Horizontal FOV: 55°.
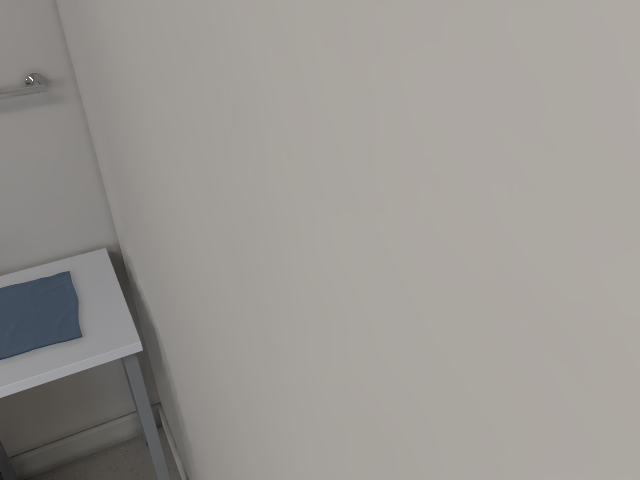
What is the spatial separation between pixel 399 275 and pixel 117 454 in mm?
2067

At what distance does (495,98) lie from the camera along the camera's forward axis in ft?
0.512

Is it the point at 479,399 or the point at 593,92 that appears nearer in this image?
the point at 593,92

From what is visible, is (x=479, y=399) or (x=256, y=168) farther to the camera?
(x=256, y=168)

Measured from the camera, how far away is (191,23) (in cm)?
40.2

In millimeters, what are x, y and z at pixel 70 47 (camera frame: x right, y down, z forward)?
(-581, -448, 1425)

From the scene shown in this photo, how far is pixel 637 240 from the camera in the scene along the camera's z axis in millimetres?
128

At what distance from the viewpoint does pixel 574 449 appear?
0.165m

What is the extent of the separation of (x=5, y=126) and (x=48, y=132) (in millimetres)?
98

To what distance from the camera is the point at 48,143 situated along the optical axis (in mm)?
1570

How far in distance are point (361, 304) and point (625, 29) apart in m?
0.174

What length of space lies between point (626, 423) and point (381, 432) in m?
0.160

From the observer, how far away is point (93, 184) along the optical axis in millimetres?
1668

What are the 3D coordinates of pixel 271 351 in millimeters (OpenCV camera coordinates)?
(-36, 82, 448)

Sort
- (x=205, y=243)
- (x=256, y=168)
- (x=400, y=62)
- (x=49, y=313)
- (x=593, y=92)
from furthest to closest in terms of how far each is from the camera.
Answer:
(x=49, y=313) > (x=205, y=243) > (x=256, y=168) > (x=400, y=62) > (x=593, y=92)

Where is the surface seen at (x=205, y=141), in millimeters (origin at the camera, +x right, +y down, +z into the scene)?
(-85, -73, 456)

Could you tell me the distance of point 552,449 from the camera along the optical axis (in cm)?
17.4

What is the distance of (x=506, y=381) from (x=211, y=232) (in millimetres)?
377

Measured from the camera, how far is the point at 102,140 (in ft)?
4.324

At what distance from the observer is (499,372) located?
188 millimetres

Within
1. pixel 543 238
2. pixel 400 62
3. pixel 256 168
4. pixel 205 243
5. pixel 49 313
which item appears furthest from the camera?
pixel 49 313

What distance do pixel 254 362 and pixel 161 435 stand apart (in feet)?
5.765

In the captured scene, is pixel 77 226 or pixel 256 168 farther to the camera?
pixel 77 226
